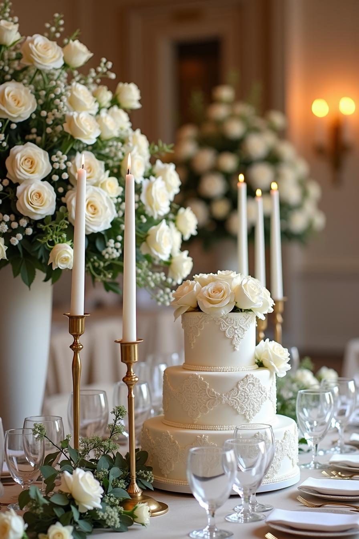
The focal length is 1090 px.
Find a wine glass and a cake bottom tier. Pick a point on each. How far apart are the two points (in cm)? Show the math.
Wine glass: at (269, 454), depth ≈ 188.0 cm
Cake bottom tier: at (183, 440), depth ≈ 208.3 cm
Offset across the image ≈ 14.9 cm
Depth offset = 208.3 - 188.0 = 20.3 cm
Straight-line distance = √(offset across the image² + depth offset²) = √(14.9² + 20.3²) = 25.2 cm
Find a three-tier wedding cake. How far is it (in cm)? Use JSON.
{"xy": [219, 382], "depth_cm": 208.8}
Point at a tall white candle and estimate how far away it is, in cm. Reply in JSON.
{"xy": [128, 262], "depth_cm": 192.5}
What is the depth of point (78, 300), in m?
1.99
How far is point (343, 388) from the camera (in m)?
2.50
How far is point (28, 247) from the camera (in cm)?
235.4
